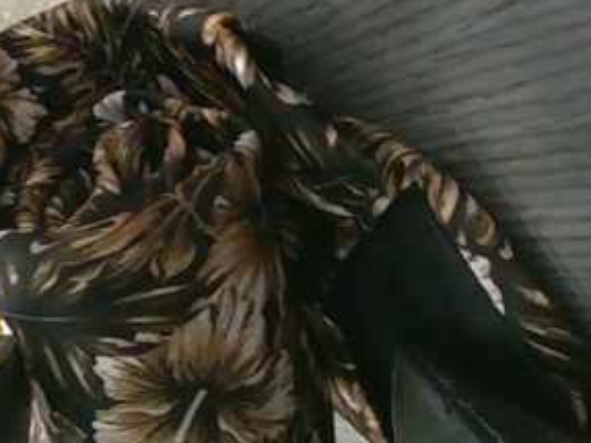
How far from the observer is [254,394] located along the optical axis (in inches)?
4.78

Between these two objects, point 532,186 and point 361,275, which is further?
point 361,275

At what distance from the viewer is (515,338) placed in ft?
0.385

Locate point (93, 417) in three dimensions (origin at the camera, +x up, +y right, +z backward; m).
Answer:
(-0.026, -0.027, -0.118)

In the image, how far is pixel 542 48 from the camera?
9.8 cm

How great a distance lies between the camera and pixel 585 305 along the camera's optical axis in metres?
0.115

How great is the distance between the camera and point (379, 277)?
13.1cm

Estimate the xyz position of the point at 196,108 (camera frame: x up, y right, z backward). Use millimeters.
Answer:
(16, -14, -128)

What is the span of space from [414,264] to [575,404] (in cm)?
2.7

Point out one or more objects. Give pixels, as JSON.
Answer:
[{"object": "rolled tie", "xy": [176, 268]}]

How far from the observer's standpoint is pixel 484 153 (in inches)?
4.51

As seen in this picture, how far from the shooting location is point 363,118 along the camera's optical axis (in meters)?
0.129

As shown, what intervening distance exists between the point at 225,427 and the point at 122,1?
0.068 m

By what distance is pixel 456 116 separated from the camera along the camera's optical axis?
0.115 m

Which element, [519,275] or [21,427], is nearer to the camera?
[519,275]

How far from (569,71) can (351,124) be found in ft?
0.112

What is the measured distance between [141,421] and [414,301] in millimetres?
42
